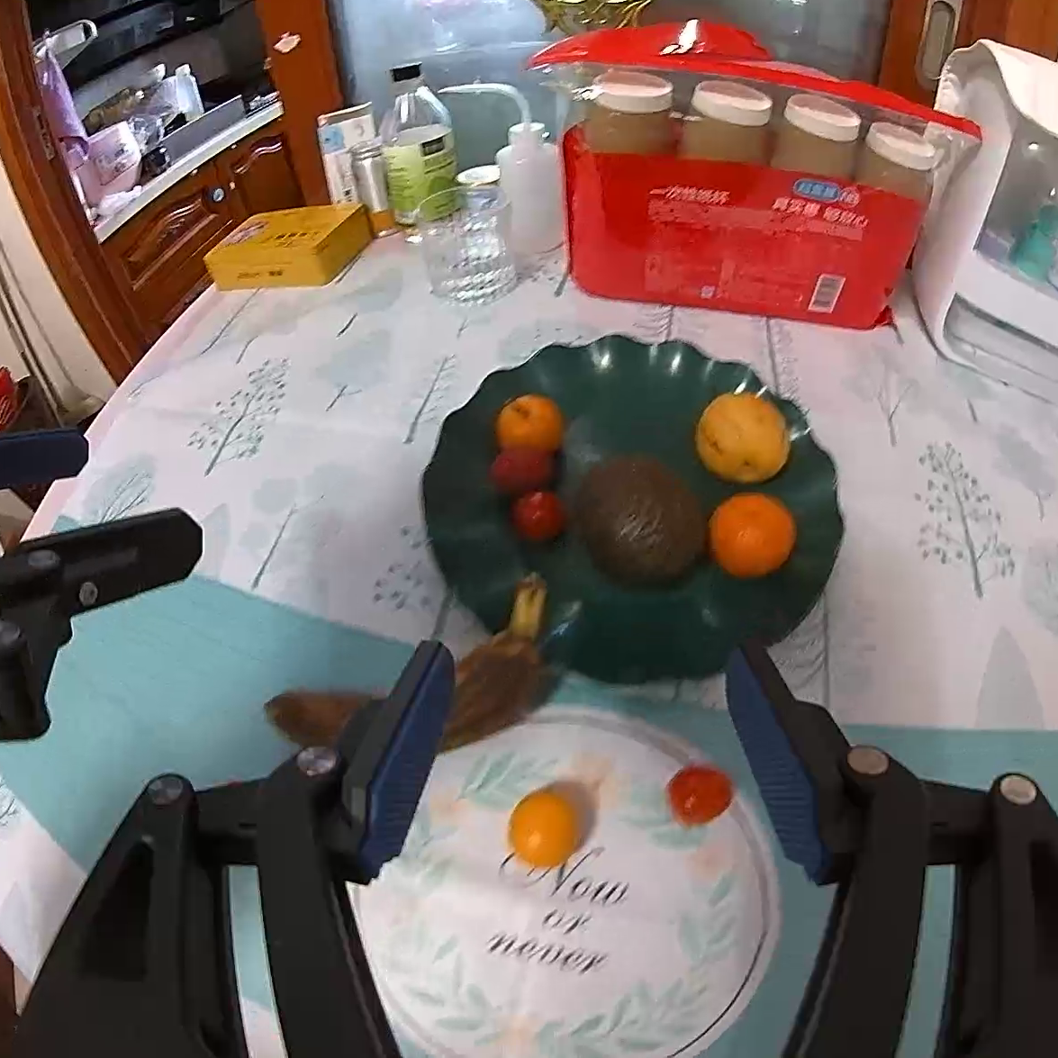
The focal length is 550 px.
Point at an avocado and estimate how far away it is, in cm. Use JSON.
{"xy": [638, 519], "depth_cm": 25.3}
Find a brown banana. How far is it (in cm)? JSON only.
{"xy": [490, 683], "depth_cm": 22.5}
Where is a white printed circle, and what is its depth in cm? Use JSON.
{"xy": [571, 905], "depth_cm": 20.2}
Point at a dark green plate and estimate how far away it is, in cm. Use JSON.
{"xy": [634, 364], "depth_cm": 37.3}
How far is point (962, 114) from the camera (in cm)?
30.6
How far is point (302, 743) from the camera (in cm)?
22.2
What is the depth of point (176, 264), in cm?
104.0
